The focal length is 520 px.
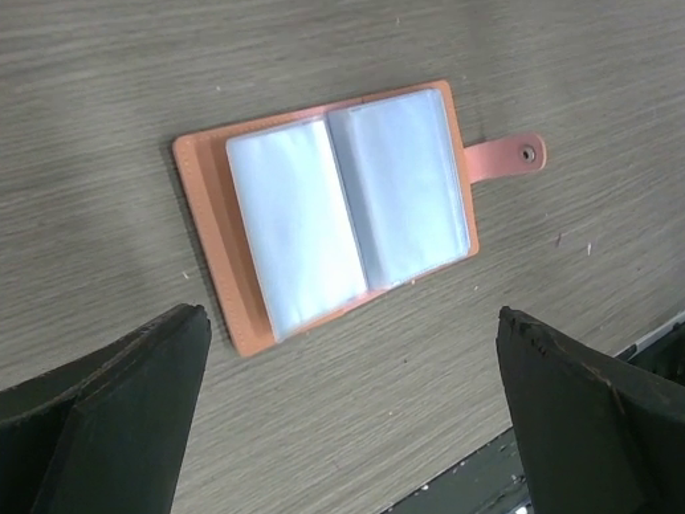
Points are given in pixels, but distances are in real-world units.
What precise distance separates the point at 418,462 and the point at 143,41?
26.9 cm

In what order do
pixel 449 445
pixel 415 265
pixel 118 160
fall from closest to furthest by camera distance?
1. pixel 118 160
2. pixel 415 265
3. pixel 449 445

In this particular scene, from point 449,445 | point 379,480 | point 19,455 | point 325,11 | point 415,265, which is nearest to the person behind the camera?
point 19,455

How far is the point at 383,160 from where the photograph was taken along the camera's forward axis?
0.266 metres

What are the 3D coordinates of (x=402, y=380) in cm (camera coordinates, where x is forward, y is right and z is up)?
(30.2, 3.5, -7.2)

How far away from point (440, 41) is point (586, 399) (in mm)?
246

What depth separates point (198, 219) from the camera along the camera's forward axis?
231 millimetres

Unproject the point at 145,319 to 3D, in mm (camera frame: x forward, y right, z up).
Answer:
(231, -86, -28)

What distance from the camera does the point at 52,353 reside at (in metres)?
0.215

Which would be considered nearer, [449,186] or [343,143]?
[343,143]

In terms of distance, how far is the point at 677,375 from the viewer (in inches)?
16.68

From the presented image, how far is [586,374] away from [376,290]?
18.7 centimetres

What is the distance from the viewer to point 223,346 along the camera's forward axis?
24.9cm

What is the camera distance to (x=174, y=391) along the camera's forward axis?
0.404ft

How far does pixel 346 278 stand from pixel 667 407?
0.198 meters

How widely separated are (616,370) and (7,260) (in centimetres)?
21.2

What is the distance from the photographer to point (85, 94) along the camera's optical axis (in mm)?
210

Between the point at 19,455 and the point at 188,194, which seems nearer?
the point at 19,455

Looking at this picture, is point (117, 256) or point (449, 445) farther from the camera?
point (449, 445)

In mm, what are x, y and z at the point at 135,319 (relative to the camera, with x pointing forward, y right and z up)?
(229, -90, -27)

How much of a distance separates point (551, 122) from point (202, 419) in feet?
0.912

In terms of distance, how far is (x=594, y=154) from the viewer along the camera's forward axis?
36.1 cm

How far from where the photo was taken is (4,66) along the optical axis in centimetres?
19.7
